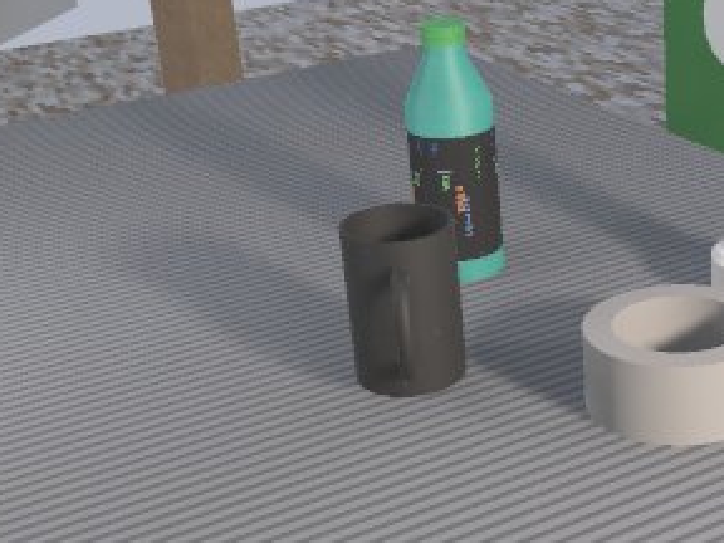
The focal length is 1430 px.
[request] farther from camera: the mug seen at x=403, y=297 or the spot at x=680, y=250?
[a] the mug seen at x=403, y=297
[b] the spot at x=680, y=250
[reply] b
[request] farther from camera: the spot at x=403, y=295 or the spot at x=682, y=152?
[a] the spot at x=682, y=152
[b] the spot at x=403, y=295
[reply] a
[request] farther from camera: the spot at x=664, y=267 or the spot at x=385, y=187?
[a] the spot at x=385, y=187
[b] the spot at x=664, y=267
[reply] a
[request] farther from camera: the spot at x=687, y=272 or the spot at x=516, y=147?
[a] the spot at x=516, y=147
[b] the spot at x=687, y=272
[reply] a
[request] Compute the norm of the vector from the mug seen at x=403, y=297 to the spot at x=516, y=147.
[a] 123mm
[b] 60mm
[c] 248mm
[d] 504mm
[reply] d
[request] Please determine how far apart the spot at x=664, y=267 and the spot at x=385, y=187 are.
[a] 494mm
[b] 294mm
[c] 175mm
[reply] b
